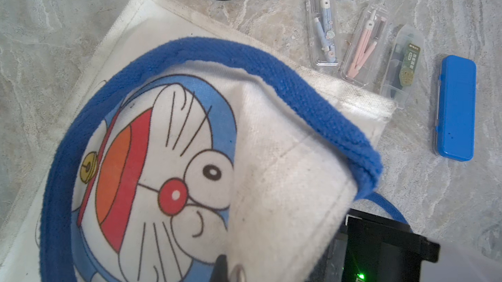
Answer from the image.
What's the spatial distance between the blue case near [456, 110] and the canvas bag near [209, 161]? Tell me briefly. 420 millimeters
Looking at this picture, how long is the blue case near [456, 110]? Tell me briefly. About 157 millimeters, I think.
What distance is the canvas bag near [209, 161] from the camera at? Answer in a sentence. I'd estimate 148 millimeters.
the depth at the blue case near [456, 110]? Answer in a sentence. It's about 356 millimeters away.
